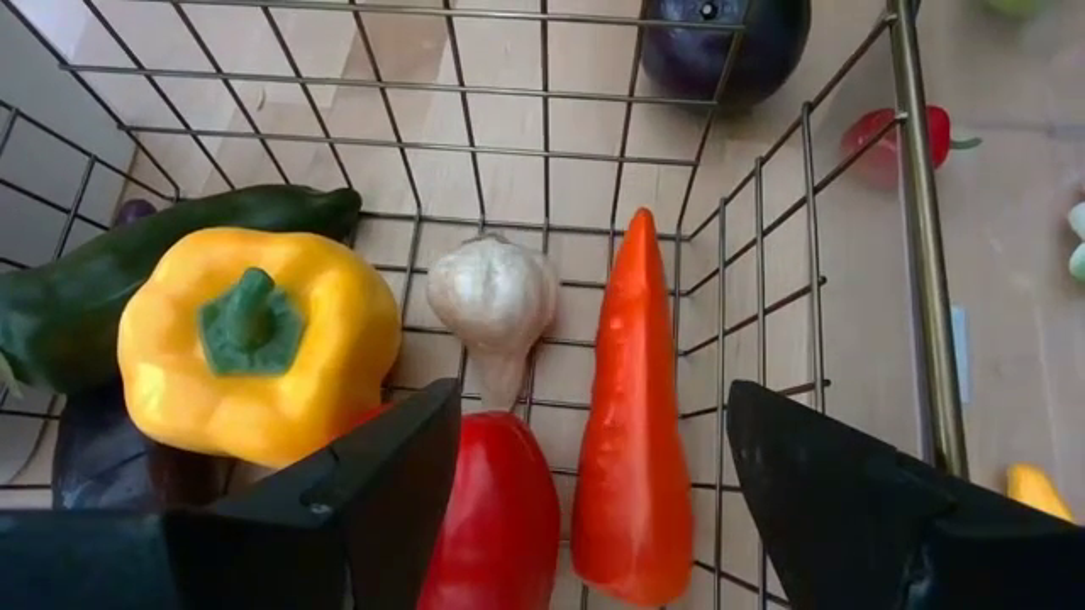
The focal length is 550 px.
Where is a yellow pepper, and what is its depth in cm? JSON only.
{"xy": [255, 339], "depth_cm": 15.4}
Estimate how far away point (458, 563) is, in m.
0.139
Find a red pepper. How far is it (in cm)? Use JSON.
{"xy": [500, 507], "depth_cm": 14.7}
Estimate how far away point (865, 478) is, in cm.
6.7
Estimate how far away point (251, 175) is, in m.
0.261
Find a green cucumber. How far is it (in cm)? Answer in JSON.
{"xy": [99, 283], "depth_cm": 17.1}
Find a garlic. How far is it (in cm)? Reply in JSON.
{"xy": [492, 292], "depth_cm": 18.9}
